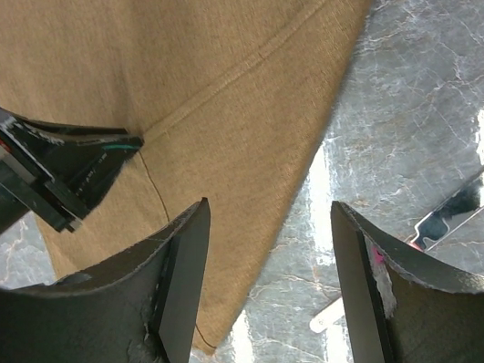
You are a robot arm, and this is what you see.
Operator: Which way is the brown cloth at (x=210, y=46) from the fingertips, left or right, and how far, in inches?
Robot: Left 1.9 in.
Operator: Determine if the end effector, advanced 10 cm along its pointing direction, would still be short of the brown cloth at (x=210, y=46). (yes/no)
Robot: Yes.
